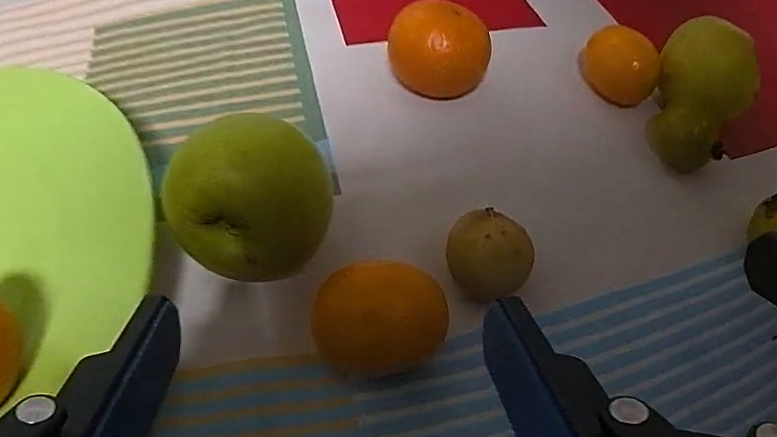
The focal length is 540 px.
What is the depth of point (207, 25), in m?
0.26
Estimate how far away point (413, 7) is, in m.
0.21
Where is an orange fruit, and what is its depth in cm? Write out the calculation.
Position in the image: (436, 41)
Edge pixels: (389, 32), (487, 65)
Apparent span = sqrt((487 - 389)**2 + (65 - 32)**2) = 103 px
True span ~ 4.1 cm
Distance from the camera = focal length * true span / apparent span = 540 * 4.1 / 103 = 21.5 cm
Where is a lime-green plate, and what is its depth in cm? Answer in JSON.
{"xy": [8, 180], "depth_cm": 18.7}
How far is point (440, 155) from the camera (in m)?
0.20
